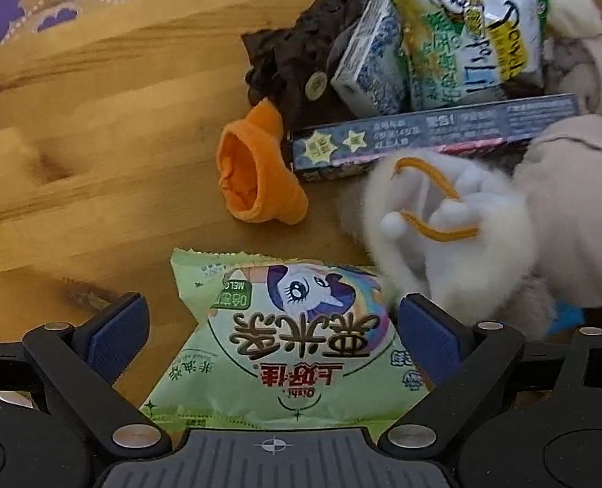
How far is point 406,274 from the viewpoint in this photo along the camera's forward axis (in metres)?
0.184

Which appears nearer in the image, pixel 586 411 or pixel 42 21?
pixel 586 411

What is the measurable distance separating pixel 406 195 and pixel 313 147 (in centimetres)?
5.7

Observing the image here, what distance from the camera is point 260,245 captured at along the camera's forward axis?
0.830 ft

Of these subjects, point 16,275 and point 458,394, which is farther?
point 16,275

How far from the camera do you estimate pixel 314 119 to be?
0.224 meters

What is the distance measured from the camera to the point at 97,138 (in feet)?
0.876

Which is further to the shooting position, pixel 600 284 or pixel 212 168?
pixel 212 168

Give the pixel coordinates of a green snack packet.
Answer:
(286,343)

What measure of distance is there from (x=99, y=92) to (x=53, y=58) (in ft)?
0.180

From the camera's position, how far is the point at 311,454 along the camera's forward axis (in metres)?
0.061

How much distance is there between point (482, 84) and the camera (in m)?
0.209

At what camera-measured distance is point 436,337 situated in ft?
0.368

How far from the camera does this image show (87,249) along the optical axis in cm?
25.1

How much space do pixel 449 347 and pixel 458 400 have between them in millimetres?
33

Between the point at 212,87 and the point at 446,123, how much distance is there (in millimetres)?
147

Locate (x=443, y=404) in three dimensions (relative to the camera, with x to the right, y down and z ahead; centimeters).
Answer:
(2.4, 2.7, 7.2)

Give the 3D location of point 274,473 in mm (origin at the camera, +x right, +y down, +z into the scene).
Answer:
(-3, 31, 57)
